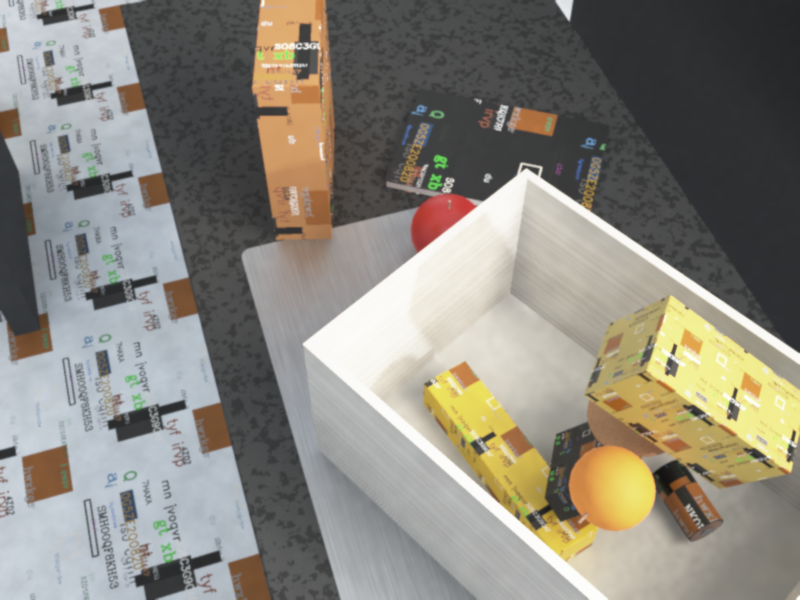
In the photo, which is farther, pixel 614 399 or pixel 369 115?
pixel 369 115

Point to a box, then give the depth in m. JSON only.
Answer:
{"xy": [502, 458], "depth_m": 0.837}

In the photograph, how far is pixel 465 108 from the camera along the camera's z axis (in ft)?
3.720

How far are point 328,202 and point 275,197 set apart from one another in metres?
0.053

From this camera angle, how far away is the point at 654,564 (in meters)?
0.821

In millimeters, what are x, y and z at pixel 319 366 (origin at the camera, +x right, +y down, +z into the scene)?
(-62, 51, 754)

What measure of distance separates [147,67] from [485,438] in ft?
2.134

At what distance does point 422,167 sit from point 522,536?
52.0 centimetres

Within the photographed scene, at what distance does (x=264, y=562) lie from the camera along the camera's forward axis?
826 mm

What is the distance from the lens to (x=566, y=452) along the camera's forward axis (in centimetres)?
83.3

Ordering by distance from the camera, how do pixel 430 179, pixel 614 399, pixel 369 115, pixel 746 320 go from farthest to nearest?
pixel 369 115, pixel 430 179, pixel 746 320, pixel 614 399

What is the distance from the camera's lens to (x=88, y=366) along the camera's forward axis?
2.046 m

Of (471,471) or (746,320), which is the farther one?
(471,471)

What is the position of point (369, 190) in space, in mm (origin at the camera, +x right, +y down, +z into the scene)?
(-33, -119, 1075)

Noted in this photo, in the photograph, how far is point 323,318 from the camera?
0.973 meters

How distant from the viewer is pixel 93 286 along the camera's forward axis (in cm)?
216.9

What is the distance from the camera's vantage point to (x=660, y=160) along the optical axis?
110.1cm

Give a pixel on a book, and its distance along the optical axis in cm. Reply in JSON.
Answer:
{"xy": [493, 149], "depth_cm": 109.5}

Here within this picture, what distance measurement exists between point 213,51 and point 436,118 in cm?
30.1
